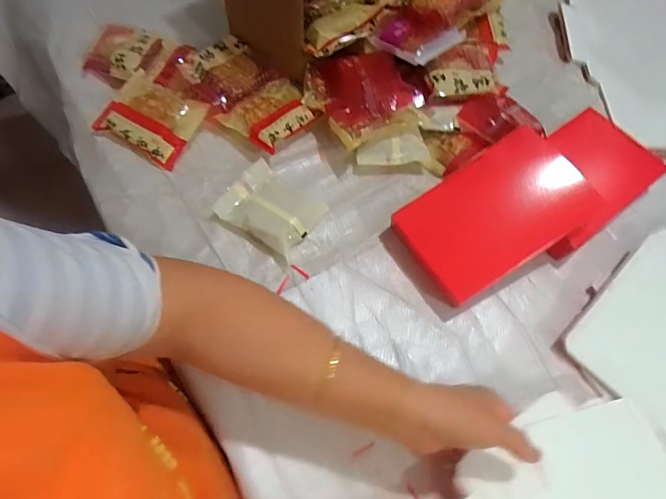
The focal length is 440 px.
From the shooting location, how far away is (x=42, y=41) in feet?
2.16

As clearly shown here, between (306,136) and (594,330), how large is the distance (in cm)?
42.8

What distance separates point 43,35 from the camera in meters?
0.65

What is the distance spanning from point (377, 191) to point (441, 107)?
0.15 m

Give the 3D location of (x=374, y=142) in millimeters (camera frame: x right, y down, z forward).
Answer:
(54, -145, 604)

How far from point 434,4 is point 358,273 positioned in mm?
363

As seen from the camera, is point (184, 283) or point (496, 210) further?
point (496, 210)

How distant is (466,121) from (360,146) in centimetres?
14.6

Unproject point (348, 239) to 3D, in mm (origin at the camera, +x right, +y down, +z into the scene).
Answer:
(19, -13, 568)

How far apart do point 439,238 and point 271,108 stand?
29.7 cm

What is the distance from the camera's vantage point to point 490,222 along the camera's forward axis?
559mm

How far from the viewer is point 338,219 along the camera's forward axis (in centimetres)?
57.9

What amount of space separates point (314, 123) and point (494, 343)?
1.226ft

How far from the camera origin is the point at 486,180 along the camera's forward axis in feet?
1.80

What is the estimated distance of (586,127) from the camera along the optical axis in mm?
613

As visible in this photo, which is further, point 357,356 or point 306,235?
point 306,235

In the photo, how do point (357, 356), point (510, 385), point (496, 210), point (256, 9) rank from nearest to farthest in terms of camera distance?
point (357, 356), point (510, 385), point (496, 210), point (256, 9)

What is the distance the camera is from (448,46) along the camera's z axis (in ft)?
1.98

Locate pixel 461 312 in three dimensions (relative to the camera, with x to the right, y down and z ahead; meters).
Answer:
(0.149, 0.074, 0.534)

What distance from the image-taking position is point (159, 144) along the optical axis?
1.893 ft

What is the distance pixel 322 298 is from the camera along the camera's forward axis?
51.7 centimetres

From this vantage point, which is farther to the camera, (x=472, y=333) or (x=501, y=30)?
(x=501, y=30)

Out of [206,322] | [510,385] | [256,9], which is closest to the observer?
[206,322]
